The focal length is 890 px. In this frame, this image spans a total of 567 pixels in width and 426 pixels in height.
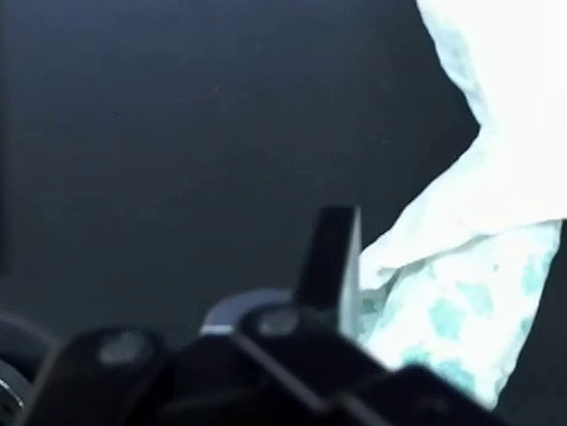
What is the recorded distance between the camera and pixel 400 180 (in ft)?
1.498

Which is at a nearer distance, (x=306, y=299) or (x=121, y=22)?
(x=306, y=299)

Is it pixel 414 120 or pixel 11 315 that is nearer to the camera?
pixel 414 120

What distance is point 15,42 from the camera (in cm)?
47.6

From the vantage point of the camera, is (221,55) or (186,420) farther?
(221,55)

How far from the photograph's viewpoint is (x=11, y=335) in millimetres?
515

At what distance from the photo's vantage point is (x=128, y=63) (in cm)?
46.8

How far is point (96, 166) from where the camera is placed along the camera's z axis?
1.589ft

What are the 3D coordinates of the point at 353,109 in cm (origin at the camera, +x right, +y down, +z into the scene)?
(3.6, -5.3, 45.3)

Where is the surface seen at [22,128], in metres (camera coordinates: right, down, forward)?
(-0.132, -0.045, 0.487)

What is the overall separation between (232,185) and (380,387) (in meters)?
0.379

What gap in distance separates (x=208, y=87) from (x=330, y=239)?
0.330 m

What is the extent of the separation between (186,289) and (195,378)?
0.376 meters

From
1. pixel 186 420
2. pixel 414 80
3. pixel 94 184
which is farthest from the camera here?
pixel 94 184

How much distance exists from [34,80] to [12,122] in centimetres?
2.6

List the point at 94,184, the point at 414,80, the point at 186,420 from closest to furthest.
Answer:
1. the point at 186,420
2. the point at 414,80
3. the point at 94,184

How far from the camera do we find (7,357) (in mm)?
518

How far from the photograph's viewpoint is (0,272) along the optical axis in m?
0.508

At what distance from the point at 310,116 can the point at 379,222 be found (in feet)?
0.215

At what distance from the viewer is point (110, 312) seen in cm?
50.2

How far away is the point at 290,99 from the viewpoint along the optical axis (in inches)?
18.00

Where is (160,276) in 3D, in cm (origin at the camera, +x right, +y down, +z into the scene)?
(-6.3, 3.3, 49.2)

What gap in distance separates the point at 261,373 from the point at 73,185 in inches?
15.47
